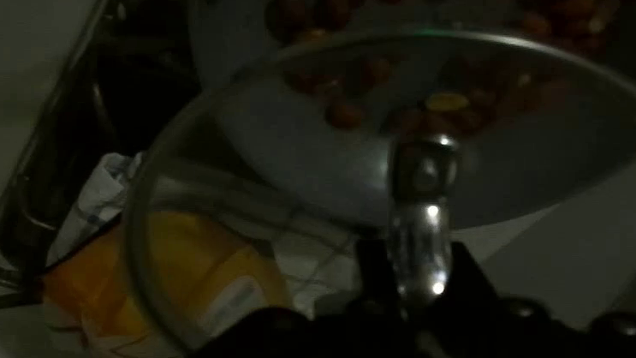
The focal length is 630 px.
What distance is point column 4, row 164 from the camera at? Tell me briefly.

Its depth is about 36.1cm.

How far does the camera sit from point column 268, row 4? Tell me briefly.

Depth: 24.7cm.

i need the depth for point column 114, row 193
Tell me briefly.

Its depth is about 30.5cm.

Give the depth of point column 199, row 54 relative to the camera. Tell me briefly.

Looks like 23.0cm.

